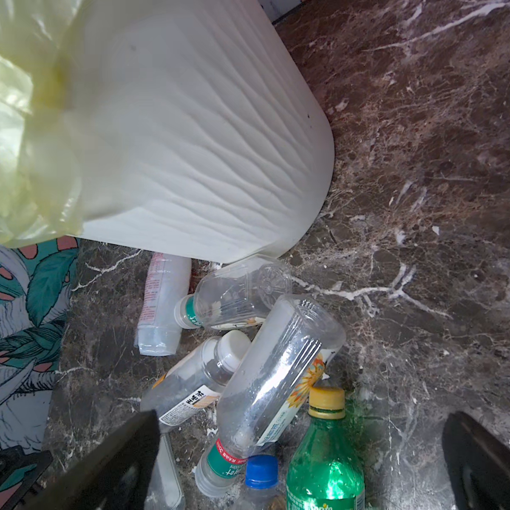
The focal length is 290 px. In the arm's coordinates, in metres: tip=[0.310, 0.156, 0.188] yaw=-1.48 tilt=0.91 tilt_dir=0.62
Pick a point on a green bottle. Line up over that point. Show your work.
Green bottle: pixel (324, 469)
Going straight down, the gripper lands at: (415, 382)
Gap right in the picture ≈ -0.061 m
Gap up in the picture ≈ -0.058 m
Picture right, in the arm's axes = (cos(yaw), sin(yaw)) = (cos(-1.48), sin(-1.48)) = (0.091, -0.996)
Picture up, in the arm's axes = (-sin(yaw), cos(yaw)) = (0.996, 0.091)
Move = gap right × picture right + gap up × picture up = -0.061 × (0.091, -0.996) + (-0.058) × (0.996, 0.091) = (-0.063, 0.055) m
Goal = tip + move = (0.310, 0.156) + (-0.063, 0.055) = (0.247, 0.211) m
Distance to move = √((-0.063)² + 0.055²) = 0.084 m
Already lined up (within 0.02 m)? 0.084 ≥ 0.02, so no
